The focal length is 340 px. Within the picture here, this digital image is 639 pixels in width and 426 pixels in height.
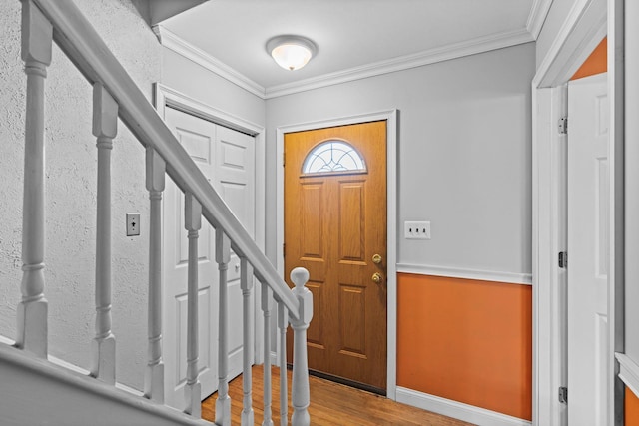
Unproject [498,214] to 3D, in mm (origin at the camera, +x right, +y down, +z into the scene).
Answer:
(1063, 12, 2018)

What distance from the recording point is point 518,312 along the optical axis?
196cm

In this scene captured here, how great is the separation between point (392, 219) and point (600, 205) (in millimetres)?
1083

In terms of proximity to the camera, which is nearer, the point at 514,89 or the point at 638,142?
the point at 638,142

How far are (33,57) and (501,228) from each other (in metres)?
2.15

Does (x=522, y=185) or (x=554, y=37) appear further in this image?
(x=522, y=185)

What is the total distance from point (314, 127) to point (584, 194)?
172 cm

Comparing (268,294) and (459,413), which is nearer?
(268,294)

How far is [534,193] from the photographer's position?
73.2 inches

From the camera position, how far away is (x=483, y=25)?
190 cm

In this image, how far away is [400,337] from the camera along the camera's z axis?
229 cm

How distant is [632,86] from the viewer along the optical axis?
849mm

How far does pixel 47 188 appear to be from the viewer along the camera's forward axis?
4.32 feet

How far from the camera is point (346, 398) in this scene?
229 centimetres

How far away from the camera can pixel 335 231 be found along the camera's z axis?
2.51 m

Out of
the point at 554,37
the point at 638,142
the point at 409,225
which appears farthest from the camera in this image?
the point at 409,225

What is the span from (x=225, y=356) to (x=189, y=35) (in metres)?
1.82

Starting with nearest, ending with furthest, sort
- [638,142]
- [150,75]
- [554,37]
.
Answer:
[638,142] → [554,37] → [150,75]

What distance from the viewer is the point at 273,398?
2.26 metres

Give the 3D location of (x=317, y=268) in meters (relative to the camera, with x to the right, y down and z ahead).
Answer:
(-0.02, 0.43, 2.59)

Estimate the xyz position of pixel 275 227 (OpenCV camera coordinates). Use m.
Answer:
(-0.36, 0.12, 2.75)

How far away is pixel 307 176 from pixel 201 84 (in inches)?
37.8

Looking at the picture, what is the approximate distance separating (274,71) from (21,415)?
92.3 inches
